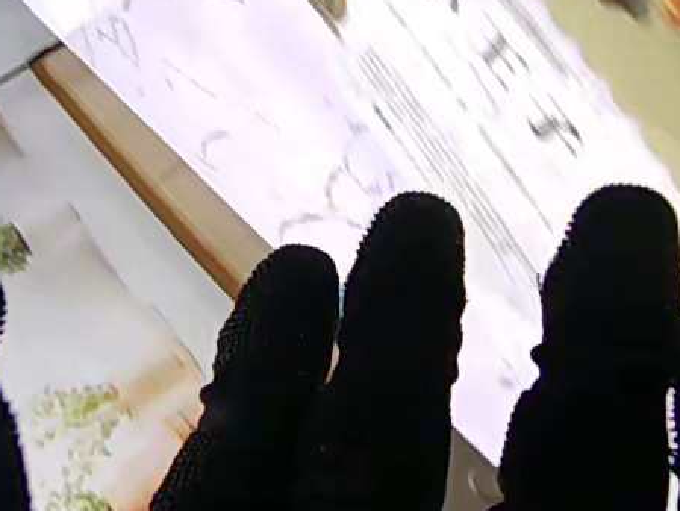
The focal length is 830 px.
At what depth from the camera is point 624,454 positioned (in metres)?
0.093

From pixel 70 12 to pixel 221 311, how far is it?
0.995ft

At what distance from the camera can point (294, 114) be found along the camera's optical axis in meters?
0.354

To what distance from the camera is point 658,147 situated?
16.9 centimetres

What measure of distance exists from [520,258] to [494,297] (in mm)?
42

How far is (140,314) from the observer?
0.827 meters

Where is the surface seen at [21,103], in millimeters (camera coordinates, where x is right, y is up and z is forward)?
(-421, 200, 1089)

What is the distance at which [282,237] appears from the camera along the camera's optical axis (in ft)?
1.765

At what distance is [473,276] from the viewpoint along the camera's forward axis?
0.992 ft

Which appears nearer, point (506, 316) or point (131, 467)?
point (506, 316)

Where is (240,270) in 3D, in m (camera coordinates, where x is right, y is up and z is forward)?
(-0.100, -0.015, 0.826)

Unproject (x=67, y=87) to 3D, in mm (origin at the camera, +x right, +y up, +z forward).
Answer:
(-364, 224, 1098)

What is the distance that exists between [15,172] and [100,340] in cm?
31.4

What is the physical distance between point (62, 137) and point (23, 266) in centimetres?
20.1

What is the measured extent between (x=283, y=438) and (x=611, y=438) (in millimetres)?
42

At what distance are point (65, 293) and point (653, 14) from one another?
31.69 inches

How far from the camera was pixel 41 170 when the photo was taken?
1003 mm

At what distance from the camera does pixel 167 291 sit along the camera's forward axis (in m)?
0.839

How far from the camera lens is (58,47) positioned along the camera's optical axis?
3.776ft
